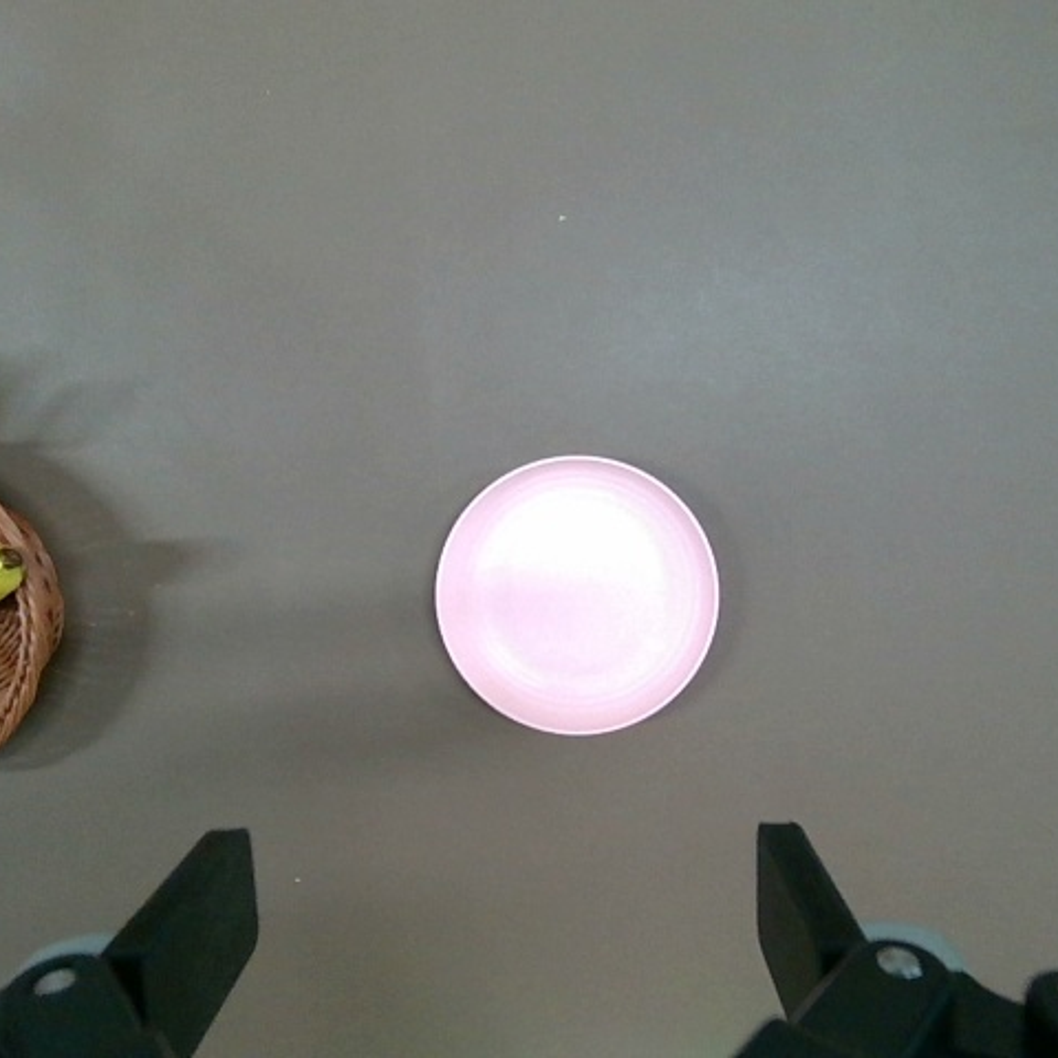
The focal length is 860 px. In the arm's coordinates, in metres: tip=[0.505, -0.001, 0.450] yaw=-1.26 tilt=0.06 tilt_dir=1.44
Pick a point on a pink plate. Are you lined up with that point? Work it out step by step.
Pink plate: at (574, 583)
Where the gripper would land: (575, 559)
Offset right in the picture ≈ -0.001 m
Offset up in the picture ≈ -0.017 m
Picture right, in the arm's axes = (cos(yaw), sin(yaw)) = (cos(-1.26), sin(-1.26)) = (0.306, -0.952)
Picture up, in the arm's axes = (-sin(yaw), cos(yaw)) = (0.952, 0.306)
Move = offset right × picture right + offset up × picture up = -0.001 × (0.306, -0.952) + (-0.017) × (0.952, 0.306) = (-0.016, -0.004) m
New position = tip + move = (0.505, -0.001) + (-0.016, -0.004) = (0.489, -0.005) m
Distance to move = √((-0.016)² + (-0.004)²) = 0.016 m
Lined up (within 0.02 m)? 0.016 < 0.02, so yes
